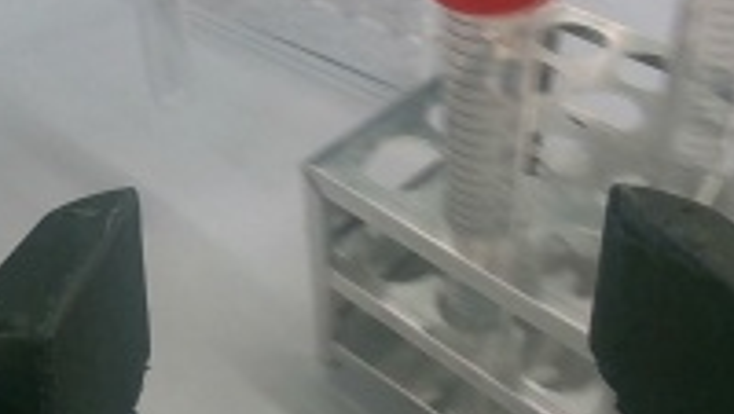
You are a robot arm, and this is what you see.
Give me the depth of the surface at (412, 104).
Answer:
About 7.9 inches
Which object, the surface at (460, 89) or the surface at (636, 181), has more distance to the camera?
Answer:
The surface at (636, 181)
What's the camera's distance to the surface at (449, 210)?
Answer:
About 6.6 inches
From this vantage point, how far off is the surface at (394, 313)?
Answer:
About 7.6 inches
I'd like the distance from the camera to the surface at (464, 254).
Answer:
About 6.5 inches
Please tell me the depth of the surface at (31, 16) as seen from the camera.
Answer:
About 15.1 inches
